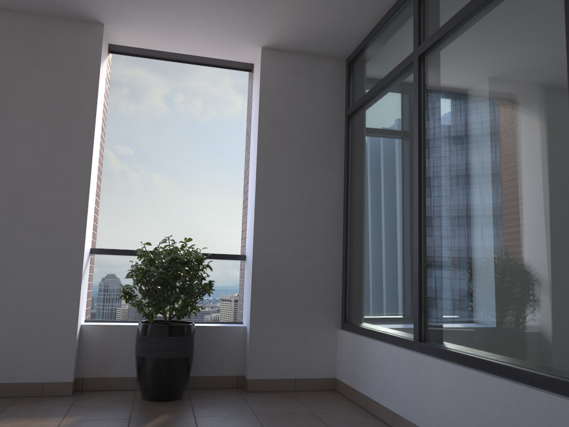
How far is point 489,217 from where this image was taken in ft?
7.90

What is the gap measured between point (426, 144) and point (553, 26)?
1058 mm

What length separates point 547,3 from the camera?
6.95 ft

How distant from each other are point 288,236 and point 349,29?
1749mm

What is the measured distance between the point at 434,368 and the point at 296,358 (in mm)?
1586

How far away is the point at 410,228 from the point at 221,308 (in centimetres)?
191

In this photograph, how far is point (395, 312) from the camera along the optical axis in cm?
329

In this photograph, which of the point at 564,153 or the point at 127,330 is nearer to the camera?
the point at 564,153

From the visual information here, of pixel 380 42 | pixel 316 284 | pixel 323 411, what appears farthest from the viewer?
pixel 316 284

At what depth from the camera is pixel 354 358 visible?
3.75 m

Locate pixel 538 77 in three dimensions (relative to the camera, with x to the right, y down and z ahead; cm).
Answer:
(110, -59, 215)

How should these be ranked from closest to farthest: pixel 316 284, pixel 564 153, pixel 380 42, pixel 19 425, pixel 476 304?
pixel 564 153 < pixel 476 304 < pixel 19 425 < pixel 380 42 < pixel 316 284

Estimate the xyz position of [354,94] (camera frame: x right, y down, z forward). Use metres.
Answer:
(0.61, -1.04, 4.30)

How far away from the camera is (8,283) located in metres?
3.60

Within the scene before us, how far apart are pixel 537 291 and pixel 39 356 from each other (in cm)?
331

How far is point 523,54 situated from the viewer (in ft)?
7.37

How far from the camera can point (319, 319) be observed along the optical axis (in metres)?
4.14

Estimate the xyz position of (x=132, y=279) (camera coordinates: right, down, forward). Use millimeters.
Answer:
(-1278, 558, 4143)

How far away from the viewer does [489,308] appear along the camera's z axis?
2.36m

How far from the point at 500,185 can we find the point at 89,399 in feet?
10.1

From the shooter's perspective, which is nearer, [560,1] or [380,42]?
[560,1]

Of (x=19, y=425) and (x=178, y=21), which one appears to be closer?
(x=19, y=425)

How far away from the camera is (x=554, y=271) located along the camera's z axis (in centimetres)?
198
